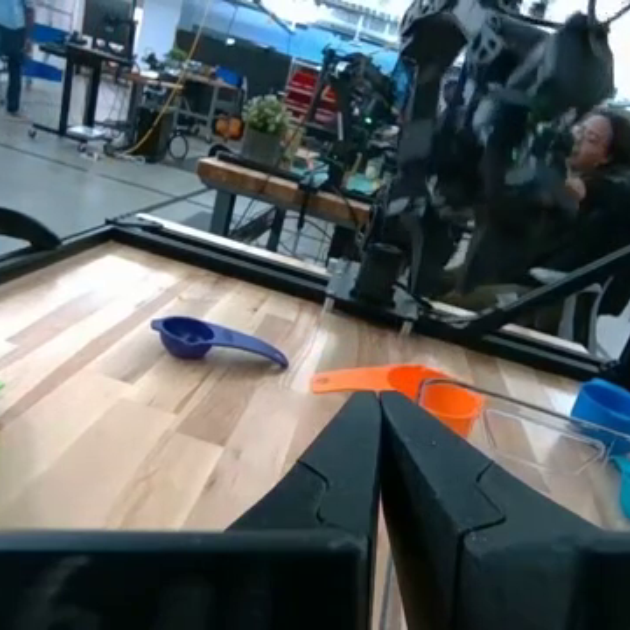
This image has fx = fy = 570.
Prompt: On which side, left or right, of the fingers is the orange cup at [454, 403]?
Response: It's right for the orange cup at [454, 403].

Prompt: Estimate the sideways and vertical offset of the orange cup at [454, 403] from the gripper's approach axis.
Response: Move 0.093 m right and 0.174 m down.

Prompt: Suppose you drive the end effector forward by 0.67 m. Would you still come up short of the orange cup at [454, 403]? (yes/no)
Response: no

